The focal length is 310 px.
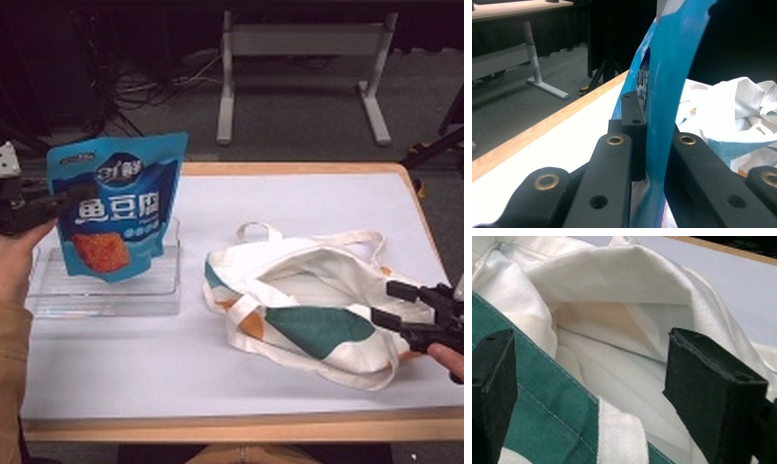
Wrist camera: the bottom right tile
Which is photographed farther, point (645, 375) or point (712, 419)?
point (645, 375)

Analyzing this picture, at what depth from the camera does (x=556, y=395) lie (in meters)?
0.173

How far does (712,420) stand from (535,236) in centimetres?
26.5

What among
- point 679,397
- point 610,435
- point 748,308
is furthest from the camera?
point 748,308

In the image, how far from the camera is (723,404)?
75 millimetres

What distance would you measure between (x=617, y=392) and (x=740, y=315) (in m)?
0.184

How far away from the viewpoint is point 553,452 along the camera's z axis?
0.167m

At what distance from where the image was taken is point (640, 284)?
22.5 cm

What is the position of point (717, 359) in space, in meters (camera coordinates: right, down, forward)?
(0.023, 0.002, 0.082)

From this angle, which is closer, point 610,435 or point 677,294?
point 610,435

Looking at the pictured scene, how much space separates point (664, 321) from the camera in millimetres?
258

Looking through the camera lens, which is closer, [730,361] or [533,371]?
[730,361]

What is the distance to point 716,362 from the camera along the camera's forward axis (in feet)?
0.265

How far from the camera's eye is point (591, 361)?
12.51 inches

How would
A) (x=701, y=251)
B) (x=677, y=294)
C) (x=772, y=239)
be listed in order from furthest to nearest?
(x=772, y=239)
(x=701, y=251)
(x=677, y=294)

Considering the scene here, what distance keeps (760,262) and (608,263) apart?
337 mm

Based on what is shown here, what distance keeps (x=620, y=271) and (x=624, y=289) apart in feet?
0.066

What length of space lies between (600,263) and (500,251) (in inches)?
4.70

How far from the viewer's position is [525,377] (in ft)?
0.561

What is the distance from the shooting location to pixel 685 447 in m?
0.255

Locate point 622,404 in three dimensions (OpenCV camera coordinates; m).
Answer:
(-0.003, 0.047, 0.282)

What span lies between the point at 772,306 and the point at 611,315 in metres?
0.202

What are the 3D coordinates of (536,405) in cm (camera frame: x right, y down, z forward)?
(-5.0, 3.1, 17.0)
